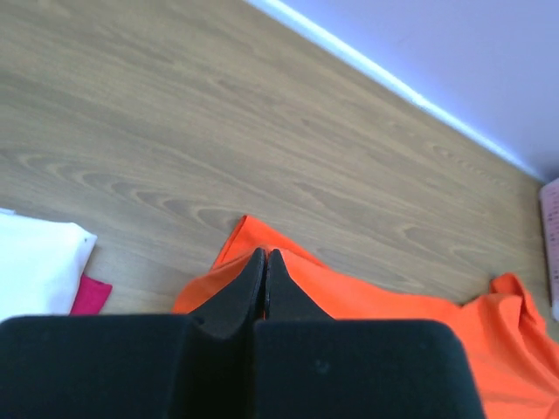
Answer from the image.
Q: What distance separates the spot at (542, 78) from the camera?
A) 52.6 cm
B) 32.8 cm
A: A) 52.6 cm
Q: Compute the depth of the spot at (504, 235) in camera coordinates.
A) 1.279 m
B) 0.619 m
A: B) 0.619 m
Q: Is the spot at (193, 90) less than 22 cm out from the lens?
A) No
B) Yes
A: A) No
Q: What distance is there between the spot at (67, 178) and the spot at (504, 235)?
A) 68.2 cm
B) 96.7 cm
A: A) 68.2 cm
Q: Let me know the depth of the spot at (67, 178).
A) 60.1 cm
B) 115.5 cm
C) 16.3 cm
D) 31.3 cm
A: D) 31.3 cm
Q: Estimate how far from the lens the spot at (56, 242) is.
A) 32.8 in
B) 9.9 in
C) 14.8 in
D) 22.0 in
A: B) 9.9 in
